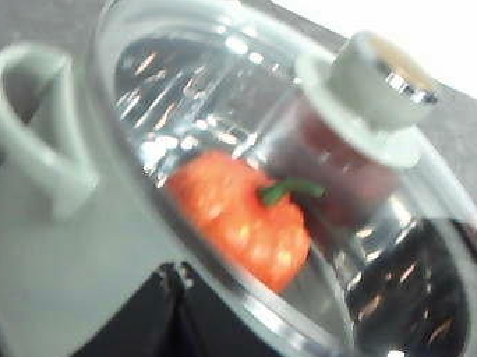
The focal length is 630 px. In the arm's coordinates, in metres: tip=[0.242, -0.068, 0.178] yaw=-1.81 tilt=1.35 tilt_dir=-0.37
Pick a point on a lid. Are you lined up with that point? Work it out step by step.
Lid: at (402, 297)
Spot straight below the gripper: below the picture
Gap right in the picture ≈ 0.197 m
Gap up in the picture ≈ 0.152 m
Picture right, in the arm's axes = (cos(yaw), sin(yaw)) = (cos(-1.81), sin(-1.81)) = (-0.237, -0.972)
Picture up, in the arm's axes = (-sin(yaw), cos(yaw)) = (0.972, -0.237)
Move = gap right * picture right + gap up * picture up = 0.197 * (-0.237, -0.972) + 0.152 * (0.972, -0.237) = (0.101, -0.228) m
Target = tip + move = (0.242, -0.068) + (0.101, -0.228) = (0.343, -0.296) m
Length of the move = sqrt(0.101^2 + (-0.228)^2) = 0.249 m
Lined up (within 0.02 m)? 0.249 >= 0.02, so no
